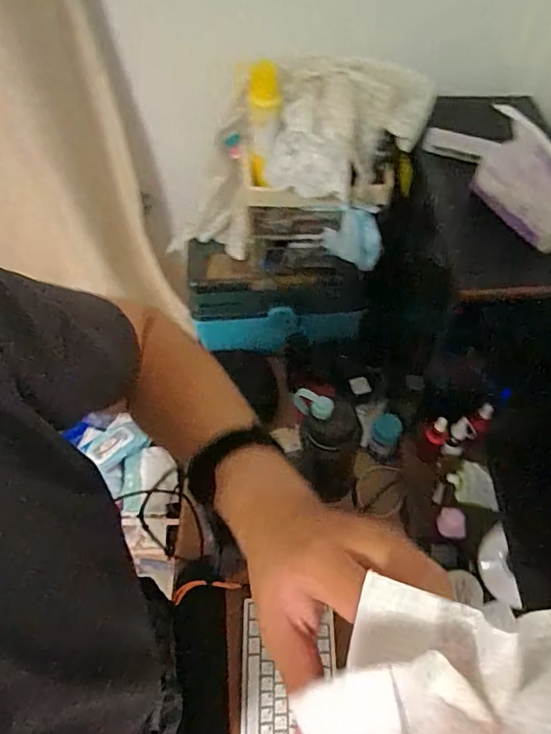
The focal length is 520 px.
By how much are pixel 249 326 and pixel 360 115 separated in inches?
15.51

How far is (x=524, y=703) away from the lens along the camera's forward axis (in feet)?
0.504

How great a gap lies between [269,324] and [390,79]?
0.419 metres

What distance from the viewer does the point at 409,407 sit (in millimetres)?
916

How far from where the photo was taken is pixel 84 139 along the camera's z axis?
0.892 metres

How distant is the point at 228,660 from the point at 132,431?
534 mm

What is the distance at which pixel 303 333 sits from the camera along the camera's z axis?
942 mm

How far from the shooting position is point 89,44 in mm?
808

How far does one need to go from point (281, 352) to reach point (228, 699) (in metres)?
0.576

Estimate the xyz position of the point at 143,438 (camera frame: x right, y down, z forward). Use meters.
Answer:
(-0.275, 0.153, 1.101)

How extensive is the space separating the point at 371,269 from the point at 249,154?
0.249 metres

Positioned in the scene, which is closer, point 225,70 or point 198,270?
point 225,70

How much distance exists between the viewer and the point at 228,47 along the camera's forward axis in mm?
731

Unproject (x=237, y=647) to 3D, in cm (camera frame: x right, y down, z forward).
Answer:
(-5.5, 40.6, 71.8)

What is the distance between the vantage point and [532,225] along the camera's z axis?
23.52 inches

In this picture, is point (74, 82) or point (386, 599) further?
point (74, 82)

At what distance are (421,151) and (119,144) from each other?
49.1 cm

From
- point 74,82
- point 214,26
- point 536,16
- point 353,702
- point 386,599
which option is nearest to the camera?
point 353,702

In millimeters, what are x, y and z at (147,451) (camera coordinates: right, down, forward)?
(-268, 182, 1102)

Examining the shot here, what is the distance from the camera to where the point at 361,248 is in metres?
0.802

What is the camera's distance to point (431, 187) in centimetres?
72.6

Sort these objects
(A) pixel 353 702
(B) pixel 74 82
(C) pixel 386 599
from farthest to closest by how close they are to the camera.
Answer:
(B) pixel 74 82 > (C) pixel 386 599 > (A) pixel 353 702

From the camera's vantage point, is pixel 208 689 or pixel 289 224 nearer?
pixel 208 689
